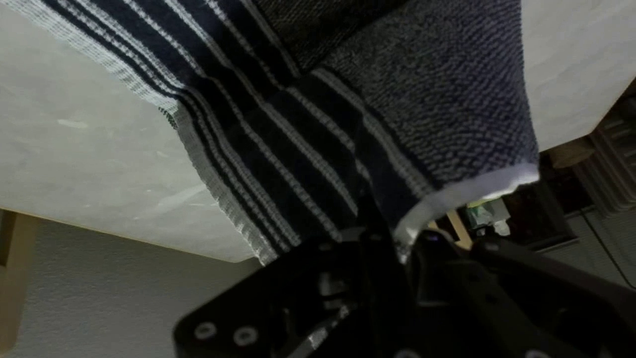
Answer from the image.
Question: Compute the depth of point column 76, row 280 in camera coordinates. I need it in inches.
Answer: ~25.2 inches

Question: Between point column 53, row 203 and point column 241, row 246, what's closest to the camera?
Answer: Point column 53, row 203

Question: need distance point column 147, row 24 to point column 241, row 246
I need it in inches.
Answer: ~21.1 inches

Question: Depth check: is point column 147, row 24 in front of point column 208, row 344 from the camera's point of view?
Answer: No

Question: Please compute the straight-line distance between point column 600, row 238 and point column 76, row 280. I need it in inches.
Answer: ~126.9 inches

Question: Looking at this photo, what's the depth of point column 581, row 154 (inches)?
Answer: ~85.0 inches

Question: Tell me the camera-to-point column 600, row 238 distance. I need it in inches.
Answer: ~105.0 inches

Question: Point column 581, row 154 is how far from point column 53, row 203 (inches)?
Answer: ~100.7 inches

